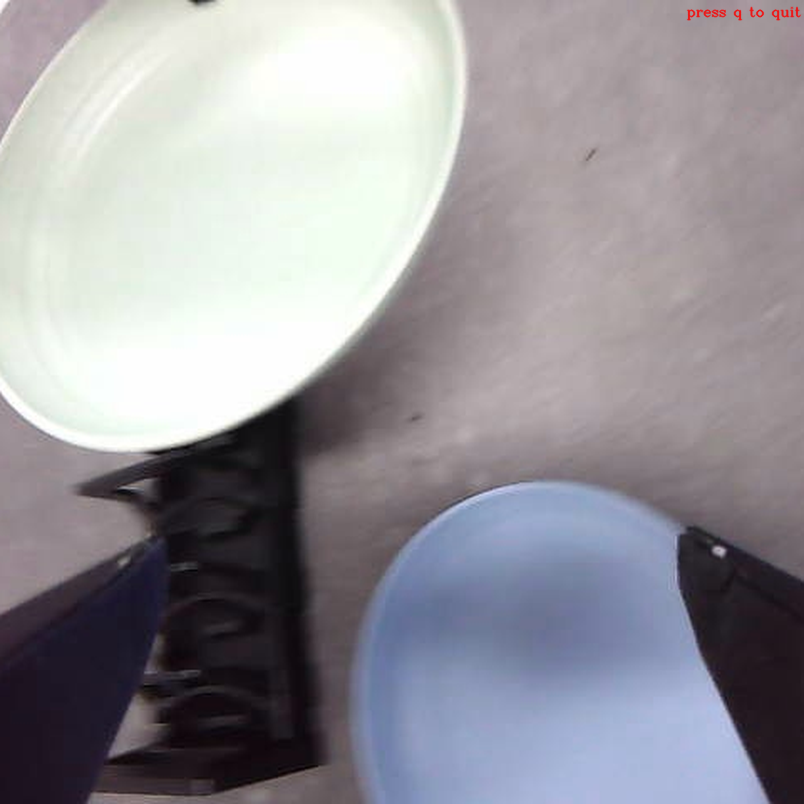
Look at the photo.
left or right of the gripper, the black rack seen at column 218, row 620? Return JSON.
{"estimate": "left"}
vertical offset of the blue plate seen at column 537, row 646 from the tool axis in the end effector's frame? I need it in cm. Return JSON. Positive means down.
{"down_cm": 15.3}
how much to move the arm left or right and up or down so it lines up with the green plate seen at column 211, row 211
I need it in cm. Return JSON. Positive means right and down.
{"right_cm": -9.2, "down_cm": -3.4}
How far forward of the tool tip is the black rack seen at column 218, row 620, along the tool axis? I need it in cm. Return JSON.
{"estimate_cm": 25.0}
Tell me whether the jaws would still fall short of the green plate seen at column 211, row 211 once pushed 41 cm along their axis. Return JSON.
{"estimate": false}
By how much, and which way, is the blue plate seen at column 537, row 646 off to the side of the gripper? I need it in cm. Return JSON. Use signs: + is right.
{"right_cm": 5.1}
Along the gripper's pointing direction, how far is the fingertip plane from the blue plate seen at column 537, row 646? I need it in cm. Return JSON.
{"estimate_cm": 17.0}
